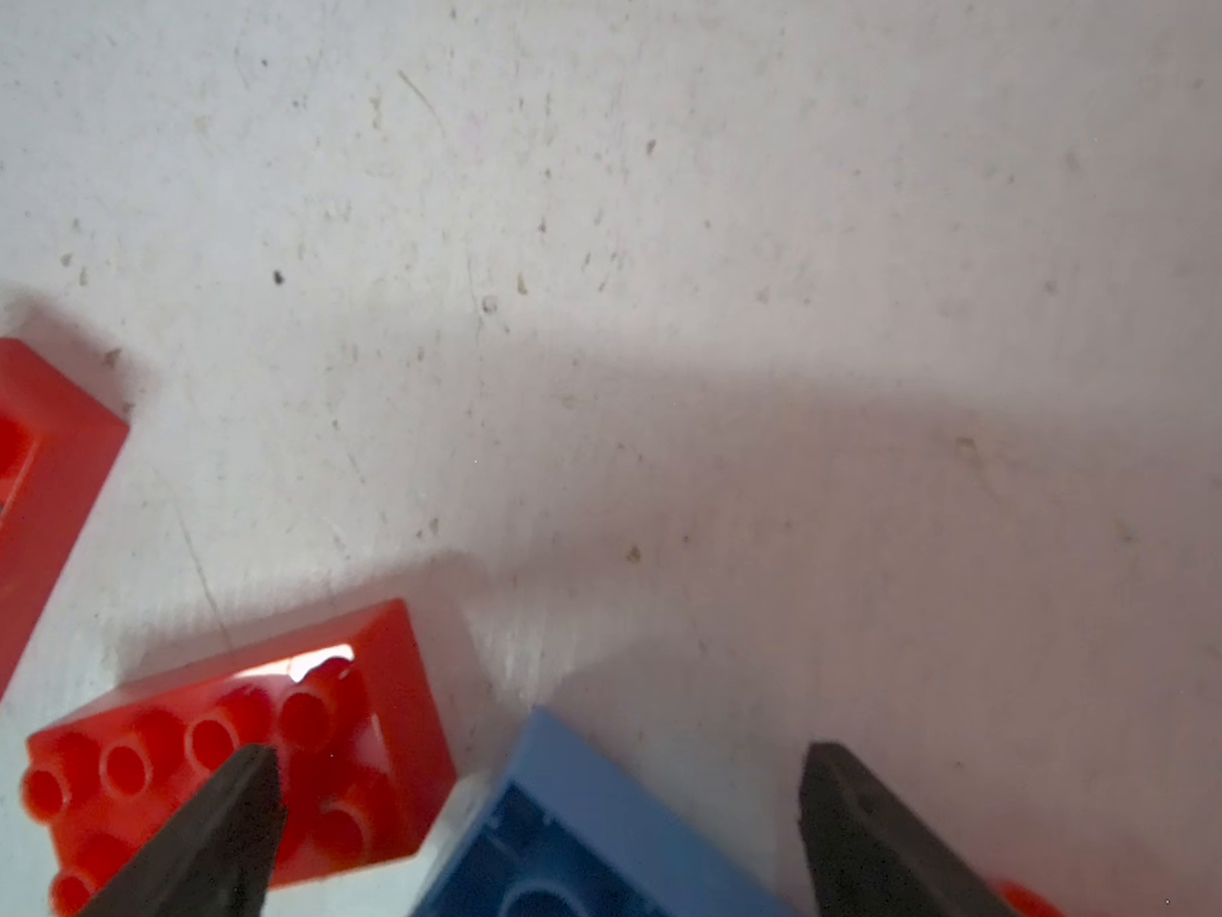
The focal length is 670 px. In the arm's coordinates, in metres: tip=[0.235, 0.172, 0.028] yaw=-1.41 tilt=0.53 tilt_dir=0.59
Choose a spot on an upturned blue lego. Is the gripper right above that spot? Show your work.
Upturned blue lego: pixel (585, 892)
Going straight down, the gripper lands at: (525, 781)
Offset right in the image ~ 0.008 m
Offset up in the image ~ -0.012 m
Image right, in the arm's axes = (cos(yaw), sin(yaw)) = (cos(-1.41), sin(-1.41)) = (0.160, -0.987)
Image up, in the arm's axes = (-sin(yaw), cos(yaw)) = (0.987, 0.160)
Move = offset right * image right + offset up * image up = 0.008 * (0.160, -0.987) + (-0.012) * (0.987, 0.160) = (-0.011, -0.010) m
New position = tip + move = (0.235, 0.172) + (-0.011, -0.010) = (0.224, 0.162) m
Distance to move = sqrt((-0.011)**2 + (-0.010)**2) = 0.015 m
Lined up (within 0.02 m)? 0.015 < 0.02, so yes
